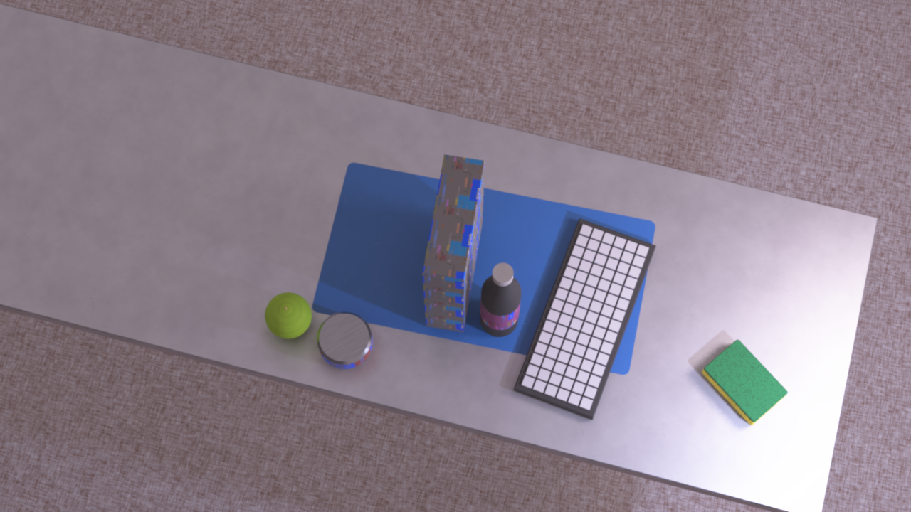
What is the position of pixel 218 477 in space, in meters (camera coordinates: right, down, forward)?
(-0.498, 0.466, 3.226)

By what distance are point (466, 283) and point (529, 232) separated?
0.819 feet

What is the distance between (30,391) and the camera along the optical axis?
3.287 meters

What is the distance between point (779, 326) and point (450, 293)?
0.551m

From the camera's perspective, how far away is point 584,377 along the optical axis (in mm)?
2363

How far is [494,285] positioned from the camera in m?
2.220

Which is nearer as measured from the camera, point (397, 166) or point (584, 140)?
point (397, 166)

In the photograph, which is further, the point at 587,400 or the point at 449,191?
the point at 587,400

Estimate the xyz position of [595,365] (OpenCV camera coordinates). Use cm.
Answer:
(21.6, 16.9, 236.9)

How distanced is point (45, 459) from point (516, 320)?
1340mm

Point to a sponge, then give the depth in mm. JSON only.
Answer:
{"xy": [744, 382], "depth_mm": 2351}

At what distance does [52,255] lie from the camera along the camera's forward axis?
2.448 m

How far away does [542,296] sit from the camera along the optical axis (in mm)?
2424

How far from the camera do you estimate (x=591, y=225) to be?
96.34 inches

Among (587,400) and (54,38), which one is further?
(54,38)

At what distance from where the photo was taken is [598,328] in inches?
94.03

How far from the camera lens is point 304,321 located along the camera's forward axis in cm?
235.8

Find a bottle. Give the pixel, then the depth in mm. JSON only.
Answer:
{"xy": [500, 301], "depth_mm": 2253}

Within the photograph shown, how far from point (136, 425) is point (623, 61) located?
1.368m
